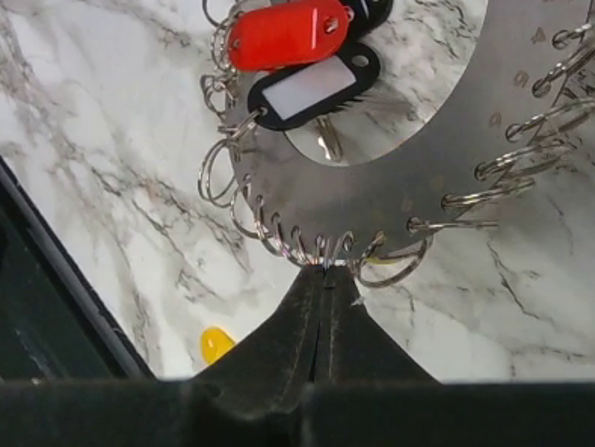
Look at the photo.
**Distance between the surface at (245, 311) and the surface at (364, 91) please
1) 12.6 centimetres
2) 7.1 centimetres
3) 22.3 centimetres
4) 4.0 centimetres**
1)

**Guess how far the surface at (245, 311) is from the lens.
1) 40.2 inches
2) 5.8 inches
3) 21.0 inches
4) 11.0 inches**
4)

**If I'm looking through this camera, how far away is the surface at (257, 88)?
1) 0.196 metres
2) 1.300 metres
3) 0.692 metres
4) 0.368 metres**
1)

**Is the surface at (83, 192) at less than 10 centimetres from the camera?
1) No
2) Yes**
1)

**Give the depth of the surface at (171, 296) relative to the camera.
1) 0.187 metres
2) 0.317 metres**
2)

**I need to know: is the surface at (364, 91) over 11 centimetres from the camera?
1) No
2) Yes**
2)

